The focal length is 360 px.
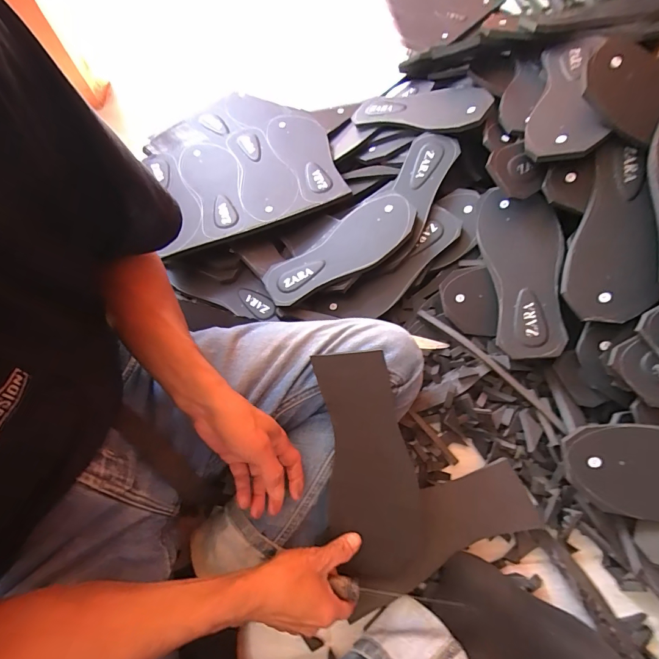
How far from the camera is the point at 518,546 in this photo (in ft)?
1.454

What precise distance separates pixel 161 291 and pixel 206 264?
0.837 feet

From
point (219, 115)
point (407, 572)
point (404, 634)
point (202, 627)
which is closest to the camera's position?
point (202, 627)

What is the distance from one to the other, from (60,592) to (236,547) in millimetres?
164

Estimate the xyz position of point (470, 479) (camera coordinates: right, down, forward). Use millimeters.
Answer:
(173, 184, 447)

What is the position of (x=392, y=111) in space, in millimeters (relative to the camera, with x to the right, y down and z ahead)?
(110, -385, 643)

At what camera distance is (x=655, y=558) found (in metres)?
0.387

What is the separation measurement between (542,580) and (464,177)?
0.566m

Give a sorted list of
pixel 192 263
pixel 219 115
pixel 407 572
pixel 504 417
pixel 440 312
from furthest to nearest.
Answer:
pixel 219 115 → pixel 192 263 → pixel 440 312 → pixel 504 417 → pixel 407 572

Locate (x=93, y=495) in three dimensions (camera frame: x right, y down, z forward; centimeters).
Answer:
(-22.4, 15.7, 34.5)

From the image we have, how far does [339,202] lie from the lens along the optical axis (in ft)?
1.966

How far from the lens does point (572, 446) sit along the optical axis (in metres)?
0.422

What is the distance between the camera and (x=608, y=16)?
1.777 feet

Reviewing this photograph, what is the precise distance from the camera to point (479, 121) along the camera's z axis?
532 millimetres

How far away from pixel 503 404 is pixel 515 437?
0.147ft

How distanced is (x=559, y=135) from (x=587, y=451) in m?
0.390

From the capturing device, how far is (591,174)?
18.10 inches

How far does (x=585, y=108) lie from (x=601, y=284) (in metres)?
0.220

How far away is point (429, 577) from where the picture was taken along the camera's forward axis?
16.64 inches

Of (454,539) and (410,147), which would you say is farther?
(410,147)

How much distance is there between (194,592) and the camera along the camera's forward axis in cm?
31.7

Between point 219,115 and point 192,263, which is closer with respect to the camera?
point 192,263
